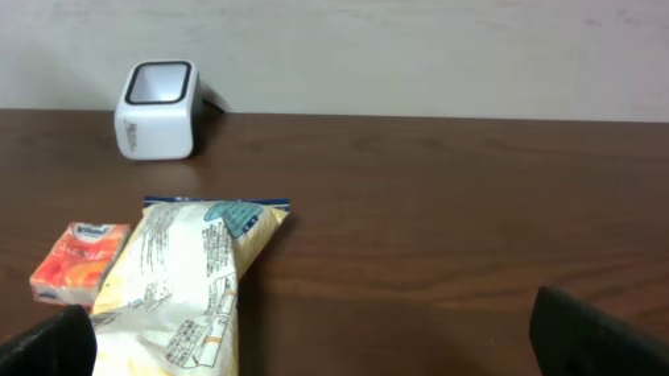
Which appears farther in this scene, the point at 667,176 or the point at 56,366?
the point at 667,176

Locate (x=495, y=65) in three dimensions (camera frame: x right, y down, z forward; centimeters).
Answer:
(20.4, -15.6, 55.7)

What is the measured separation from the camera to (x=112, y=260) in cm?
30.5

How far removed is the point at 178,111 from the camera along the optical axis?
1.500 ft

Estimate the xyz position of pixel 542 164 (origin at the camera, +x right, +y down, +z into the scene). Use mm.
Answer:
(231, -27, 492)

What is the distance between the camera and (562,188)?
0.450 meters

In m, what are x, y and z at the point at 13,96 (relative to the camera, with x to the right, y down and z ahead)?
(-0.480, -0.136, 0.599)

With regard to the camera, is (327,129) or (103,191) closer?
(103,191)

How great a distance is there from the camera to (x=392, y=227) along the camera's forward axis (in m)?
0.391

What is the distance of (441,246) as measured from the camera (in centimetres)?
37.1

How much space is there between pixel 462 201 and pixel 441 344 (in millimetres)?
176

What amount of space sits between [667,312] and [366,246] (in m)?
0.216

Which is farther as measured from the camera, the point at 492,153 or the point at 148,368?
the point at 492,153

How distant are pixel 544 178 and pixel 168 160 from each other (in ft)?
1.368

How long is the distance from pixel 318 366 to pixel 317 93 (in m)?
0.396

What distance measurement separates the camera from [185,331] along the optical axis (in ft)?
0.747

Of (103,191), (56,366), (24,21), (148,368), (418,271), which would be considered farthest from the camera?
(24,21)

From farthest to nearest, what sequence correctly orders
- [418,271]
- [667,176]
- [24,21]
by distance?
[24,21] → [667,176] → [418,271]

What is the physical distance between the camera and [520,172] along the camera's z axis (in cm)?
47.7

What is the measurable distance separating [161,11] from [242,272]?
40.2cm

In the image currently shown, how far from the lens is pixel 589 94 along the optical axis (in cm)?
57.5

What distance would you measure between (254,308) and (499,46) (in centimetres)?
44.0

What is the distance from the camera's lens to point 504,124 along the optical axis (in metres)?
0.581
